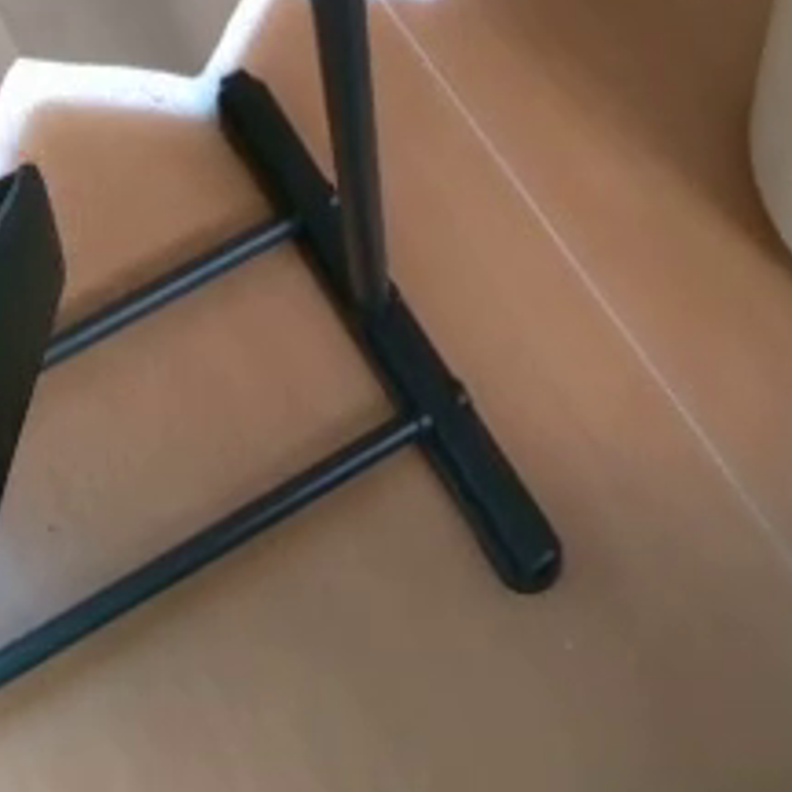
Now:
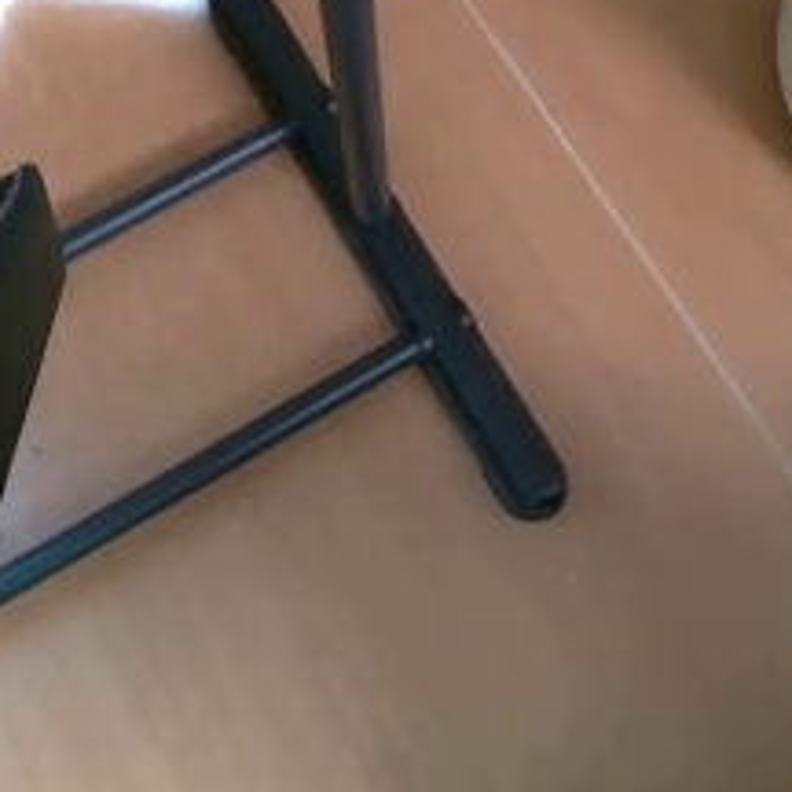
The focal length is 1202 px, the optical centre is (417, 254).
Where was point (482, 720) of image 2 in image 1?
[482, 789]
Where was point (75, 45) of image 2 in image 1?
[91, 149]
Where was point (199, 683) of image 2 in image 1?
[205, 756]
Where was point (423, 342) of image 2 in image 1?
[421, 420]
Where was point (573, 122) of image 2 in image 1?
[560, 215]
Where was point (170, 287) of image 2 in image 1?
[179, 373]
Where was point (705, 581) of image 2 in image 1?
[698, 649]
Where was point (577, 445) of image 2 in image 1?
[571, 519]
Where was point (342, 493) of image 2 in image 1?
[344, 567]
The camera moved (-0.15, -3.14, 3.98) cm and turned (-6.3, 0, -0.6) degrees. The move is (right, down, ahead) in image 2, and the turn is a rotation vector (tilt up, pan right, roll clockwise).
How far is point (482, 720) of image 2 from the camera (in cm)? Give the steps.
Same point in image 1: (482, 789)
Lens distortion: small
Without the rotation = (482, 789) rotated by (6.3, 0, 0.6) degrees = (475, 638)
Parallax in y = 638 − 720 = -82 px
Pixels from centre = 638 − 254 = 384 px
Depth = (focal length × move down − pixels from centre × move ahead) / parallax = (1202 × (-3.14) − 384 × 3.98) / (-82) = (-3774.28 − 1528.32) / (-82) = -5302.6 / (-82) = 64.7 cm
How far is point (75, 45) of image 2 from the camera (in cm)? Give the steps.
Same point in image 1: (91, 149)
Lens distortion: small
Without the rotation = (91, 149) rotated by (6.3, 0, 0.6) degrees = (88, 10)
Parallax in y = 10 − 45 = -35 px
Pixels from centre = 10 − 254 = -244 px
Depth = (focal length × move down − pixels from centre × move ahead) / parallax = (1202 × (-3.14) − (-244) × 3.98) / (-35) = (-3774.28 − (-971.12)) / (-35) = -2803.16 / (-35) = 80.1 cm
